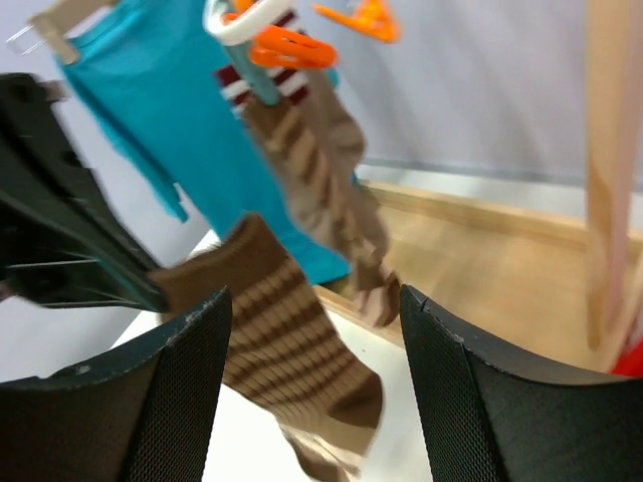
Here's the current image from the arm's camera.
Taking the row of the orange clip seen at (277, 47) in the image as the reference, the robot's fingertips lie below it.
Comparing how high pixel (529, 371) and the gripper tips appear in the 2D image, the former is lower.
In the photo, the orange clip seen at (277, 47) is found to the left of the gripper.
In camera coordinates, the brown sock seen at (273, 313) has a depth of 18 cm.
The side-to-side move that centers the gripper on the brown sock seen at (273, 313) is 2 cm to the left.
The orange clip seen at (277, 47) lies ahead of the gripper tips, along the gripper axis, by 17 cm.
